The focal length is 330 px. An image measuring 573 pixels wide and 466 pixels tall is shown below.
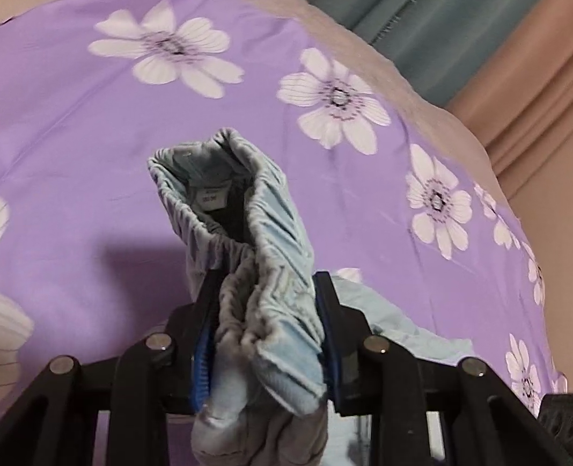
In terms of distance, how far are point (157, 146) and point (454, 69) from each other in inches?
54.70

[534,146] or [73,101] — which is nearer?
[73,101]

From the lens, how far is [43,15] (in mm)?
267

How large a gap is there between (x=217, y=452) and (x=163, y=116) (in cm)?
33.0

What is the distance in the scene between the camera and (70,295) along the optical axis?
0.17 metres

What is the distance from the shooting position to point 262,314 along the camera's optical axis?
8.4 centimetres

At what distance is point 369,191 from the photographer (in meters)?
0.51

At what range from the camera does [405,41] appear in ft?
3.70

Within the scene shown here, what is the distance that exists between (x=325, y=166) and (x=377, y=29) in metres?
1.01

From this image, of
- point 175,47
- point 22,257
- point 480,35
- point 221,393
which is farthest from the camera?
point 480,35

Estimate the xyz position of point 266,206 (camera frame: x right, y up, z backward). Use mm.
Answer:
(-7, 9, -112)

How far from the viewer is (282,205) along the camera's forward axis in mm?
117

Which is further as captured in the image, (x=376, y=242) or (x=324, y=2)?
(x=324, y=2)

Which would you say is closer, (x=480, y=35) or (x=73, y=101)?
(x=73, y=101)

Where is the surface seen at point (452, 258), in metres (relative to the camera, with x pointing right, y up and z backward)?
(0.323, -0.056, -0.584)

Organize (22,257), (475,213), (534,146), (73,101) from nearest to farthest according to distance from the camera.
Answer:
(22,257) → (73,101) → (475,213) → (534,146)

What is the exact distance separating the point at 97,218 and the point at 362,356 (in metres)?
0.21

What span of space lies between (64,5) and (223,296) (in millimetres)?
464

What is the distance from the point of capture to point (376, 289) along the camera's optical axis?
14.75 inches

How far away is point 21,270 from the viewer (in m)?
0.15

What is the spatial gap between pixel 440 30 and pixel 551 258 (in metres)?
1.17

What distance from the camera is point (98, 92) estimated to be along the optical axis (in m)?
0.28

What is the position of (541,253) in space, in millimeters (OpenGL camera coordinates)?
(1267, -139, -1282)
